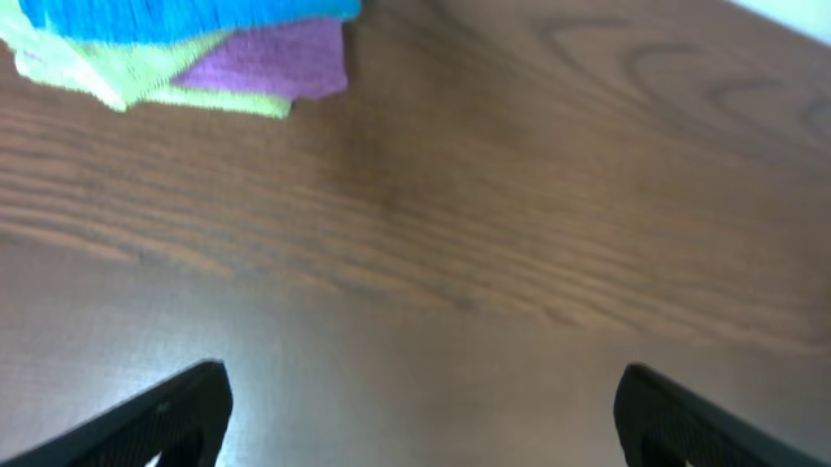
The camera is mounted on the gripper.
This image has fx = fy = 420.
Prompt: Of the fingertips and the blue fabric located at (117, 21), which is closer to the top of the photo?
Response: The blue fabric located at (117, 21)

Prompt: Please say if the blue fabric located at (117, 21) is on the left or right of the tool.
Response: Left

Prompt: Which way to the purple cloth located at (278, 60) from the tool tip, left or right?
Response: Left

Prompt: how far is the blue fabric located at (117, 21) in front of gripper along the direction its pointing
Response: 128mm

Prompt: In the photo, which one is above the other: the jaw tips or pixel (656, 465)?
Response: The jaw tips

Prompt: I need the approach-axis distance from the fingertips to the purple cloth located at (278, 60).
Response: 198mm

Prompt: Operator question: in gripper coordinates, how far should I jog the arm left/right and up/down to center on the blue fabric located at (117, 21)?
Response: Left 127mm, up 76mm

